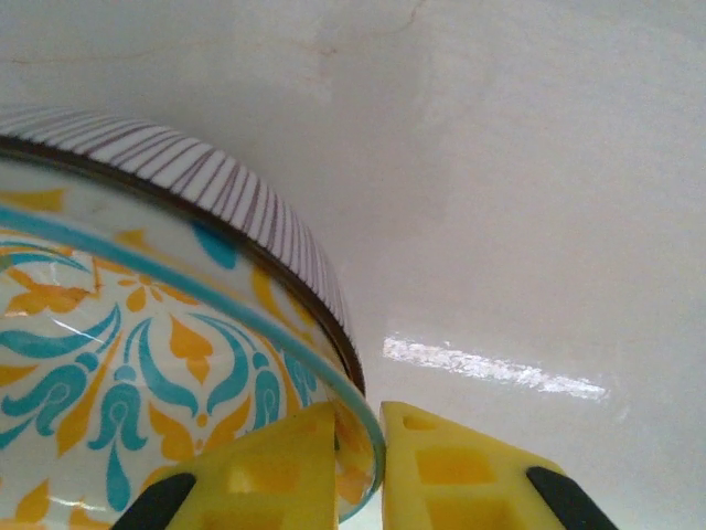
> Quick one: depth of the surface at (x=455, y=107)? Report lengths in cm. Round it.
12 cm
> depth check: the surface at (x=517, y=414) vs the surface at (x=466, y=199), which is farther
the surface at (x=517, y=414)
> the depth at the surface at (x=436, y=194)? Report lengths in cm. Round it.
13 cm
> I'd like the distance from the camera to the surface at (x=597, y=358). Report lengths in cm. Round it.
16 cm
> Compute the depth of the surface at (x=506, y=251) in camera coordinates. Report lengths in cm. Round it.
14 cm
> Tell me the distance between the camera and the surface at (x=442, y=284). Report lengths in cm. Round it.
14 cm
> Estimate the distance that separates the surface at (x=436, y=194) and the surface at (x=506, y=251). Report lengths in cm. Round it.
3 cm
